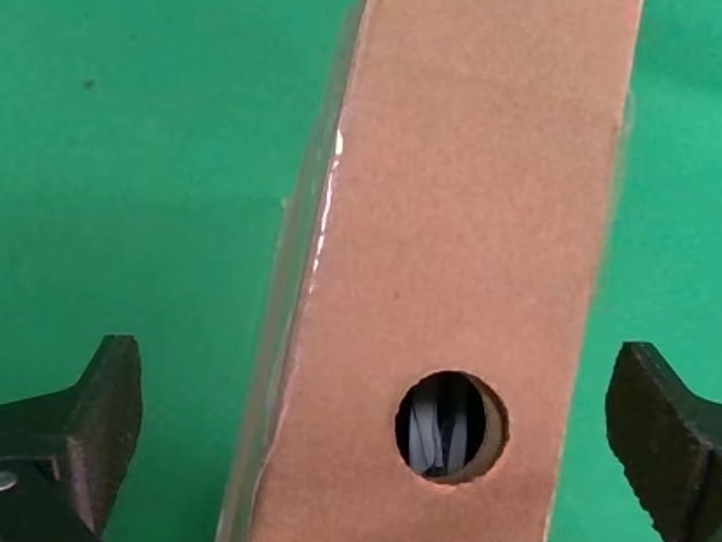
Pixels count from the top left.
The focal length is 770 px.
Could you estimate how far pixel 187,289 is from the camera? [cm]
36.8 centimeters.
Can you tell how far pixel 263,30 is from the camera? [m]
0.387 meters.
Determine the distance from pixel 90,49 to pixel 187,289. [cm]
13.0 centimeters.
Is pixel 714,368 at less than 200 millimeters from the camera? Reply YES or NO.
NO.
